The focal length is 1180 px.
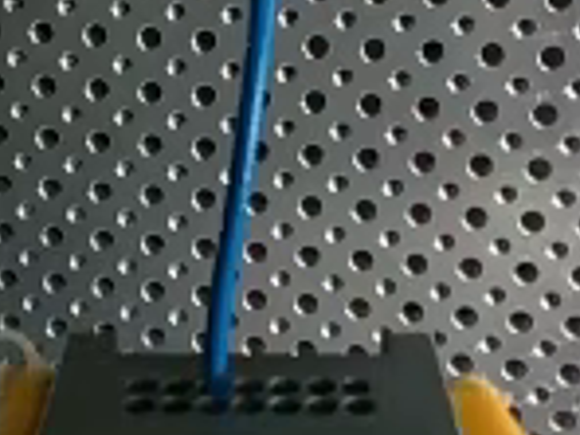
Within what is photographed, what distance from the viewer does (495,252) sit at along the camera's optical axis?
1.429 ft

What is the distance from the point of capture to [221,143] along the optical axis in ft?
1.417

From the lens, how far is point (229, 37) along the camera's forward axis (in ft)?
1.369

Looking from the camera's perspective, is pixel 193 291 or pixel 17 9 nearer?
pixel 17 9

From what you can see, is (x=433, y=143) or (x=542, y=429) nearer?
(x=433, y=143)

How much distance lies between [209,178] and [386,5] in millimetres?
90

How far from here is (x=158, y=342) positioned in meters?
0.469

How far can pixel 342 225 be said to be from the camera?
438 millimetres

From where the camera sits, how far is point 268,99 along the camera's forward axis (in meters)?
0.425

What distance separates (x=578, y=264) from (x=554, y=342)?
3.3 centimetres

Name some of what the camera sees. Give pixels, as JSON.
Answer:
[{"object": "blue cable", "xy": [256, 76]}, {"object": "black connector", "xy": [248, 425]}]

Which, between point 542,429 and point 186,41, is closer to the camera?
point 186,41

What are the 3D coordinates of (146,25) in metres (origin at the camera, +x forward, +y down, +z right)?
(0.419, -0.068, -0.051)

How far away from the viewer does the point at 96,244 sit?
1.493ft

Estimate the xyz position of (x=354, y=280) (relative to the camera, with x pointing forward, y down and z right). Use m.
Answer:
(0.446, 0.024, 0.024)

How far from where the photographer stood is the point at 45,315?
467mm

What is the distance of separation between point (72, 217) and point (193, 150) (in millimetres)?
56

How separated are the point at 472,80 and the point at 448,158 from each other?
29mm
